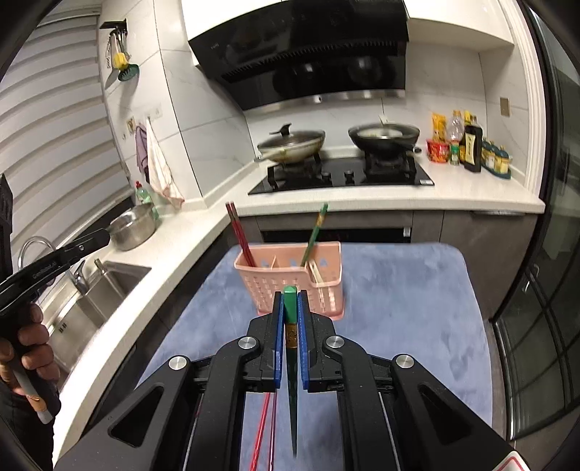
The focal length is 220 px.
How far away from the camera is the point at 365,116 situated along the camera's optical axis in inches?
39.85

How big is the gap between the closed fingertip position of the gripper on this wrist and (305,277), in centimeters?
23.5

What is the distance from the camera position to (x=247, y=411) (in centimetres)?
29.7

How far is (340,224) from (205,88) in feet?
2.895

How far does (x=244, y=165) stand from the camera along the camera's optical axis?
1.199 m

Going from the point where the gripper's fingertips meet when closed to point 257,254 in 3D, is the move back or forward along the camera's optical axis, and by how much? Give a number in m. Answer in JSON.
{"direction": "forward", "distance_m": 0.311}

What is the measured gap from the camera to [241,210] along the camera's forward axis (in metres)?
0.859

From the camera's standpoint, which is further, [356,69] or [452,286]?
[356,69]

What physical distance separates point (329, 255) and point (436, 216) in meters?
0.521

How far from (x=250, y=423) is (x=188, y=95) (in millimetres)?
1095

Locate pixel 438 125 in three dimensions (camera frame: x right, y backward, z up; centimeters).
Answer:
(76.8, -86.6, 61.7)

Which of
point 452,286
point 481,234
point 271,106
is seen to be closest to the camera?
point 452,286

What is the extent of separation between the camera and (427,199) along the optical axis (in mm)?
630

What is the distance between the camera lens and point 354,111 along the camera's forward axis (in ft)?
3.318

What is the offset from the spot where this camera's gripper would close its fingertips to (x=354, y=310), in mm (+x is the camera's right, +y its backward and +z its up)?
(126, -301, -99)

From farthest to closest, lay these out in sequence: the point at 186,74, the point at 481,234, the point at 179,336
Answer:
the point at 186,74, the point at 481,234, the point at 179,336

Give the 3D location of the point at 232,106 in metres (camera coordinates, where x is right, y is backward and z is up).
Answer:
(-0.326, -1.041, 0.756)

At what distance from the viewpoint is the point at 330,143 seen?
116.2 cm

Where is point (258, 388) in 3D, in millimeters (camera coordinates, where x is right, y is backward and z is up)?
(-11, -62, -47)

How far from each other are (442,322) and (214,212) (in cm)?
83.9

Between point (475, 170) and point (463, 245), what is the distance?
1.248 ft

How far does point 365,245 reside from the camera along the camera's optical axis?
0.586 meters

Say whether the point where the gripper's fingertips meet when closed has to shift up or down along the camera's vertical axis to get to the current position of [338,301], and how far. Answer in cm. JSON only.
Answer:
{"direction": "down", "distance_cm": 7.0}

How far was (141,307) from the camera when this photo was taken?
46.6cm

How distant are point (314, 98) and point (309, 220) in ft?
2.213

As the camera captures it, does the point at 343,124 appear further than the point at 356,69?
Yes

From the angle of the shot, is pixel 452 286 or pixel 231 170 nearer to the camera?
pixel 452 286
